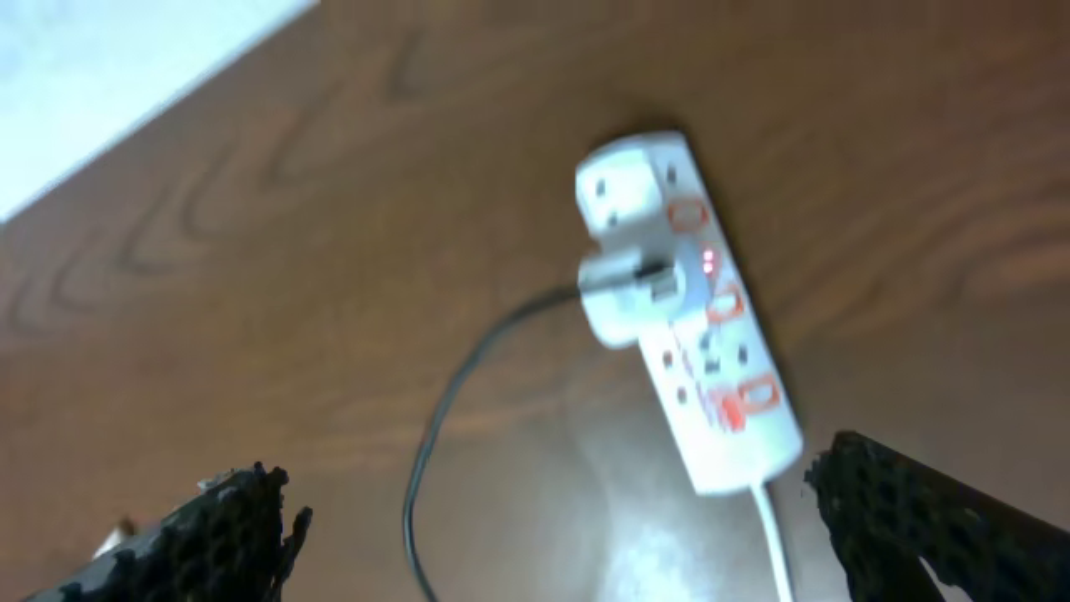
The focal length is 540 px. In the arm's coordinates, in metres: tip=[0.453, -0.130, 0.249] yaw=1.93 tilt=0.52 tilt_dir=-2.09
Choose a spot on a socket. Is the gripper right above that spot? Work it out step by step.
Socket: at (703, 318)
Where the gripper would land: (671, 346)
Error right in the picture: about 0.017 m
Error up in the picture: about 0.017 m
Picture right, in the arm's axes = (cos(yaw), sin(yaw)) = (cos(1.93), sin(1.93)) = (-0.352, 0.936)
Picture up, in the arm's axes = (-sin(yaw), cos(yaw)) = (-0.936, -0.352)
Move = error right * picture right + error up * picture up = 0.017 * (-0.352, 0.936) + 0.017 * (-0.936, -0.352) = (-0.022, 0.010) m
Target = tip + move = (0.453, -0.130) + (-0.022, 0.010) = (0.431, -0.120) m
Distance to move = sqrt((-0.022)^2 + 0.010^2) = 0.024 m
Lined up (within 0.02 m)? 0.024 >= 0.02, so no
